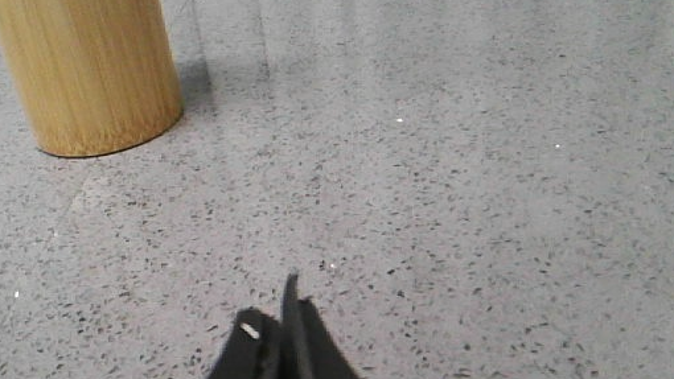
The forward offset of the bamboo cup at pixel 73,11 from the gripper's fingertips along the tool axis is 19.6 centimetres.
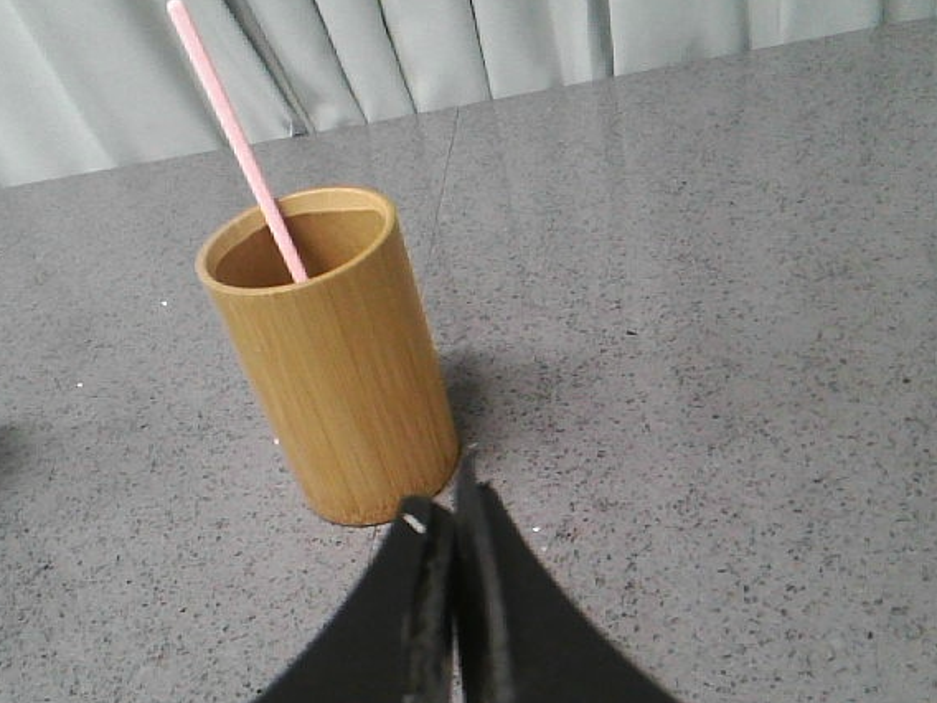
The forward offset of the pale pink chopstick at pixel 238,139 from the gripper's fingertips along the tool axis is 24.5 centimetres.
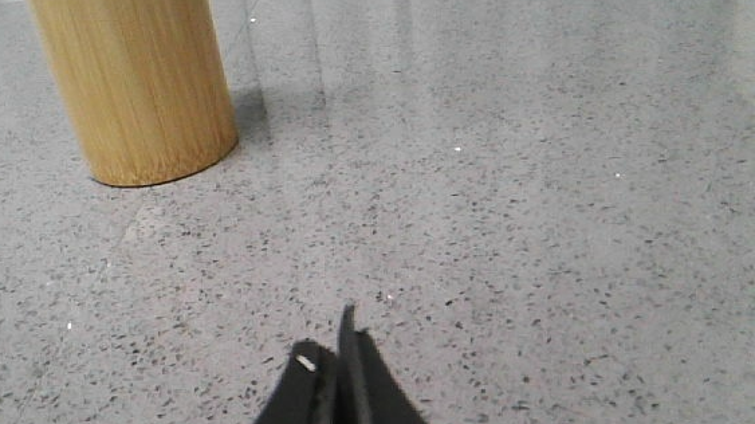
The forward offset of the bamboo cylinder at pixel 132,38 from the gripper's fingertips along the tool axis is 19.7 centimetres.
